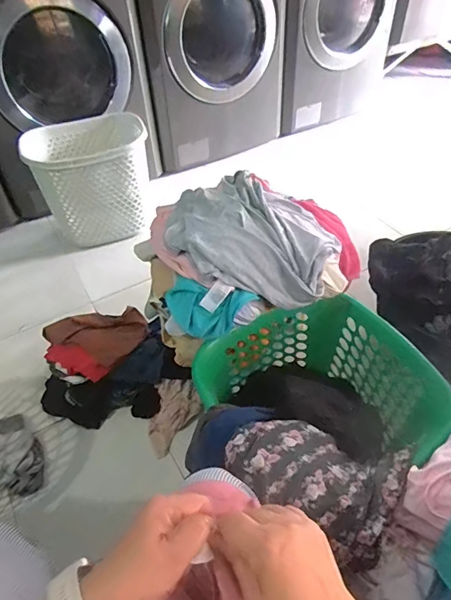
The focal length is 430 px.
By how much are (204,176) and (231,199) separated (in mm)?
1266

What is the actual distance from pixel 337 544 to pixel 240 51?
1.92 metres

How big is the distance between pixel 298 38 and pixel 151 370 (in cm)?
165.4

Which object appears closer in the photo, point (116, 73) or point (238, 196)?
point (238, 196)

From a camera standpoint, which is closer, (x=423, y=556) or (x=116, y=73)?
(x=423, y=556)

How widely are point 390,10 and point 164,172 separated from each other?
4.393 ft

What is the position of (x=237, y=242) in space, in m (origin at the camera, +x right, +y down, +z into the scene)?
(0.023, -0.107, 0.803)

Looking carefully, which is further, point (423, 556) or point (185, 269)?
point (185, 269)

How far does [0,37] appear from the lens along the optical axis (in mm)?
1461

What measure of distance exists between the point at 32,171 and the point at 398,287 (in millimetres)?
1308

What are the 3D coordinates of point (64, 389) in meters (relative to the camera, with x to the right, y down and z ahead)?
(-0.447, 0.249, 1.193)

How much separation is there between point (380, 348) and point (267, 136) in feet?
5.26

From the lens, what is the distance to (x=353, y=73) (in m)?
2.19

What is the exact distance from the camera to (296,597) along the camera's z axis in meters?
0.31

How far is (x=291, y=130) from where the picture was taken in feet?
7.37

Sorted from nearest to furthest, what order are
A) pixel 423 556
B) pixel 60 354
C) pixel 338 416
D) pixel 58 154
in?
pixel 423 556
pixel 338 416
pixel 60 354
pixel 58 154

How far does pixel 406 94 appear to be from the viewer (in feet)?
7.63

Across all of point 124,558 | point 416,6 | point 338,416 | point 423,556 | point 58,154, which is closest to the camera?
point 124,558

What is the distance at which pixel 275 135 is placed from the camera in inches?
87.05

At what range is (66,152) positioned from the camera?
1.68m

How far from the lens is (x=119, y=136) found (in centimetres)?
175.5

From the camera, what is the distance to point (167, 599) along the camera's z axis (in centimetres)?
46.6

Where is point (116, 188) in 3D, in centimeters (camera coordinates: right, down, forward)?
(-40.4, -41.3, 158.8)
